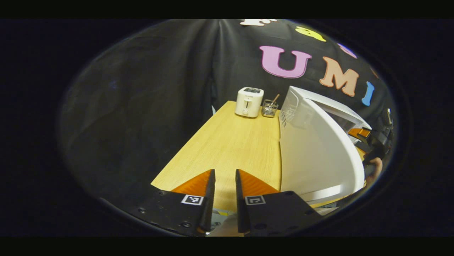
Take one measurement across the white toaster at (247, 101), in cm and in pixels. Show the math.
Real span ≈ 12.5 cm
Edge pixels: (236, 99), (261, 104)
Span in pixels = √((261 - 236)² + (104 - 99)²) = 25 px
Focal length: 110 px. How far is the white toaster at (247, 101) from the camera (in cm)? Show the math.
Depth = focal length · real span / span in pixels = 110 · 12.5 / 25 = 55.0 cm
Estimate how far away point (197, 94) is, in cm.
63.5
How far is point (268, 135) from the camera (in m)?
0.479
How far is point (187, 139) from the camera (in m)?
0.669
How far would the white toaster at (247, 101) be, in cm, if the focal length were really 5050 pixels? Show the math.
Depth = focal length · real span / span in pixels = 5050 · 12.5 / 25 = 2525.0 cm
